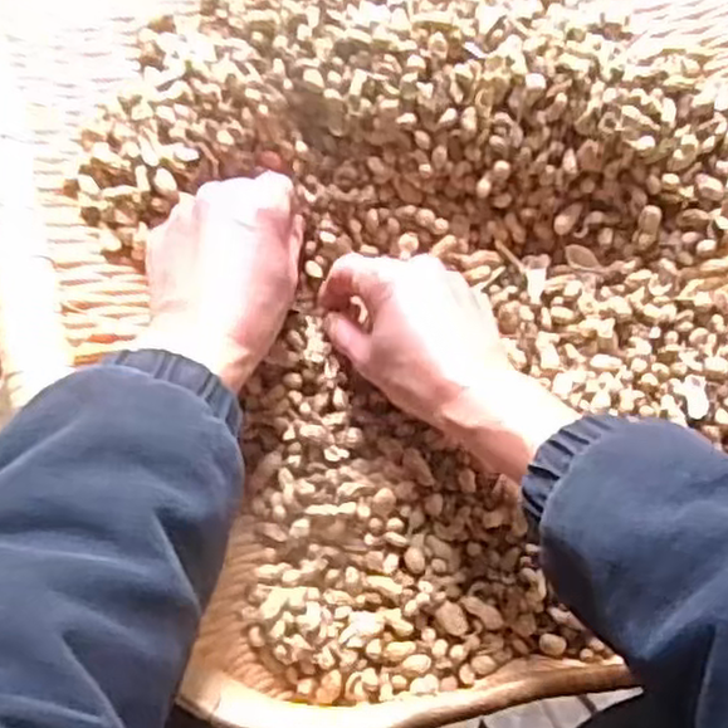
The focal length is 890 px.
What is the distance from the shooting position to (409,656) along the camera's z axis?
505 millimetres

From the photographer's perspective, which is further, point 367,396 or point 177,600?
point 367,396

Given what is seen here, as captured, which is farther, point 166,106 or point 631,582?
point 166,106

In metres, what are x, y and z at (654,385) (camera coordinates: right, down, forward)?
(0.174, 0.013, 0.515)

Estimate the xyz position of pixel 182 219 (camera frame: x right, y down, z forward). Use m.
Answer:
(-0.093, -0.074, 0.495)

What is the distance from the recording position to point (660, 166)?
0.524 metres

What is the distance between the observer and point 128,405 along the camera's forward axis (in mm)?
386

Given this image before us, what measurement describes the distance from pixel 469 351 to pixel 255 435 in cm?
14.4

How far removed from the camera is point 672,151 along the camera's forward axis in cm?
51.8

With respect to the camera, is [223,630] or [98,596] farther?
[223,630]

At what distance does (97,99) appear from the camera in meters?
0.571

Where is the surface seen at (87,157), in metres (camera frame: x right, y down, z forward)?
(-0.155, -0.116, 0.548)

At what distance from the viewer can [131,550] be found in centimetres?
35.4

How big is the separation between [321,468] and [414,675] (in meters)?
0.133

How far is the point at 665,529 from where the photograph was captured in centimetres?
34.1

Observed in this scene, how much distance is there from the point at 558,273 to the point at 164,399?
275mm

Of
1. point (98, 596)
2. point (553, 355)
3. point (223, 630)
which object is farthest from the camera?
point (553, 355)

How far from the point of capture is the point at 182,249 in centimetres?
48.8

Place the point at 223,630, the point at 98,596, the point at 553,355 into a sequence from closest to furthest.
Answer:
1. the point at 98,596
2. the point at 223,630
3. the point at 553,355

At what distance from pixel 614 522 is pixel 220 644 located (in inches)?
9.52

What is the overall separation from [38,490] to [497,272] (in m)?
0.315

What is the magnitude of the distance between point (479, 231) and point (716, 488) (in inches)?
10.16

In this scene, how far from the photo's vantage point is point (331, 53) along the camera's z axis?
1.784 feet
